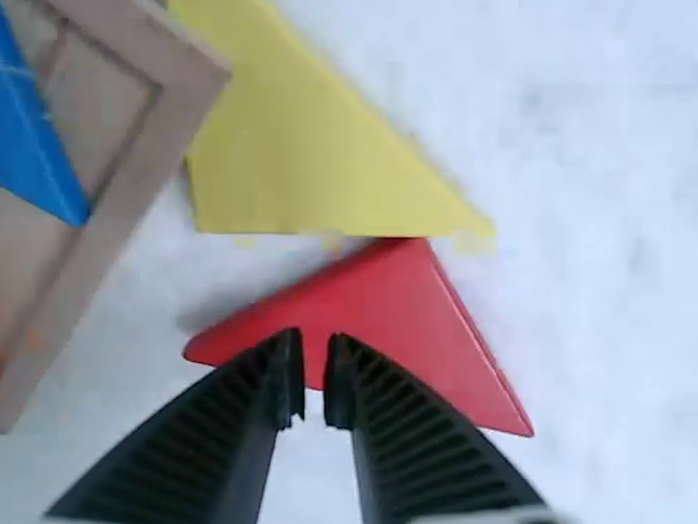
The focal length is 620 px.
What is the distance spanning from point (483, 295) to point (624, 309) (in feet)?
0.117

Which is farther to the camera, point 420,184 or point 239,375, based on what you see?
point 420,184

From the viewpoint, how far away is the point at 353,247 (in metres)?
0.152

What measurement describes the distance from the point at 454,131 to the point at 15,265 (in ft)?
0.370

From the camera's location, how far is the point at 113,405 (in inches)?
7.00

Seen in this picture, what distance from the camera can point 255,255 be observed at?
15.4 cm

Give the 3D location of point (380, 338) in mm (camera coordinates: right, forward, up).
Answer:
(8, 156, -19)

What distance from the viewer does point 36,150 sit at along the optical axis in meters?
0.135

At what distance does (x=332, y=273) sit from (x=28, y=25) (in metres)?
0.085

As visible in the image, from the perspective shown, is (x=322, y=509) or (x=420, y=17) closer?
(x=420, y=17)

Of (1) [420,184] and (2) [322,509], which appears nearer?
(1) [420,184]

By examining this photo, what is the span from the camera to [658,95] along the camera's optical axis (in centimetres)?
13.4

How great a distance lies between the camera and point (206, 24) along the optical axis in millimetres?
125

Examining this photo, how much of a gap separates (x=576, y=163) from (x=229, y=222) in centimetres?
8.0

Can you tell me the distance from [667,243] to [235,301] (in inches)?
4.21

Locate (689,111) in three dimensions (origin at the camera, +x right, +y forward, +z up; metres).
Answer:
(0.073, 0.136, 0.032)

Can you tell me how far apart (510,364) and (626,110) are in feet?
0.229

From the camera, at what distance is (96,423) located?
181 mm

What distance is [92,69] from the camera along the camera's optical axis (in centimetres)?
13.1

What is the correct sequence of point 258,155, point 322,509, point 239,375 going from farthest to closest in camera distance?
point 322,509 > point 258,155 > point 239,375

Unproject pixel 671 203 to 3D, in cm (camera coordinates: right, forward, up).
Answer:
(7.4, 14.5, 1.3)

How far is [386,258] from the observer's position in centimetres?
14.6

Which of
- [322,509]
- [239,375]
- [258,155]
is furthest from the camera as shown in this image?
[322,509]
